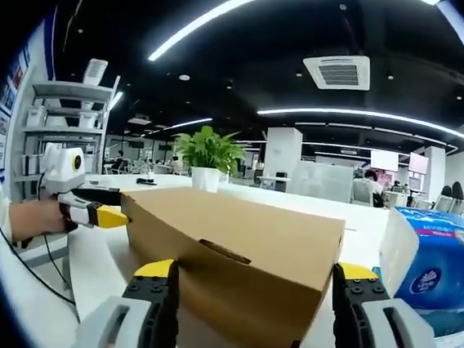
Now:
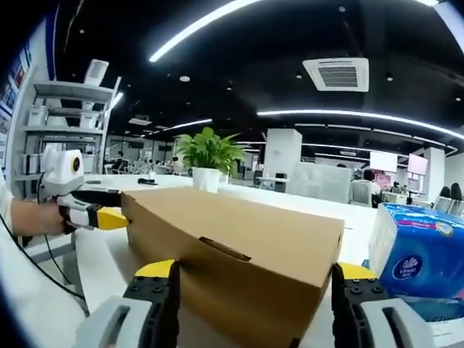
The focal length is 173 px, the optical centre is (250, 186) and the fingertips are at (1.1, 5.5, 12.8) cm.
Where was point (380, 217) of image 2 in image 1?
[393, 223]
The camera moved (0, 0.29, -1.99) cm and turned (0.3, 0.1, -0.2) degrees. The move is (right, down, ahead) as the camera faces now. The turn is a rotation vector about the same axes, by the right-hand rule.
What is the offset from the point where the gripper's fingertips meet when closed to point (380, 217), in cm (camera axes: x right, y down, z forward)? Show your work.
In image 1: (393, 223)
Lens distortion: too large to triangulate
Estimated depth ≈ 13.3 cm
Right of the camera ≈ 12.9 cm
Down from the camera ≈ 3.0 cm
From the fingertips = (right, down, depth) - fingertips = (12.9, 3.0, 13.3) - (1.1, 5.5, 12.8) = (11.8, -2.5, 0.5) cm
Is that point where the fingertips would close? no
